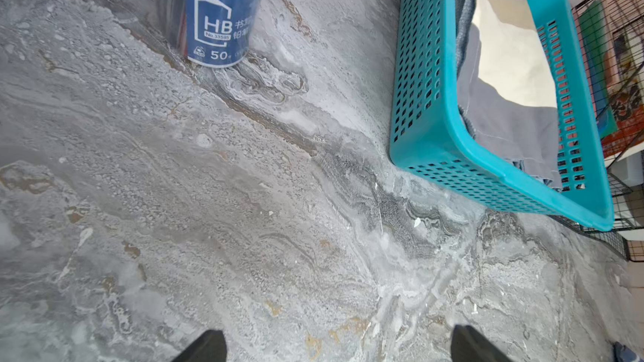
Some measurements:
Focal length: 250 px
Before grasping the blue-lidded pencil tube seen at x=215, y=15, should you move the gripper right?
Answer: nope
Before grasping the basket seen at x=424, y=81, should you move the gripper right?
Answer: yep
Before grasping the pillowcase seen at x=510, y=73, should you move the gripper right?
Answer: yep
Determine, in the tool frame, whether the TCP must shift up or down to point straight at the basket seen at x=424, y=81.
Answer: up
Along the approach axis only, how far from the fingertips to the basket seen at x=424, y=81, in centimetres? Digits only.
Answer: 17.9
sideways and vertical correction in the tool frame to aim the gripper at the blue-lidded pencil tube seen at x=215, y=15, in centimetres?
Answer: 7.8 left and 10.9 up
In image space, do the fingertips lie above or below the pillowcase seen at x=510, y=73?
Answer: below
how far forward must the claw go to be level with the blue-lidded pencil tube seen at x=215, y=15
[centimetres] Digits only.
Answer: 12.5
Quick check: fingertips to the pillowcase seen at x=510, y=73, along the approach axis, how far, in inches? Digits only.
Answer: 10.4
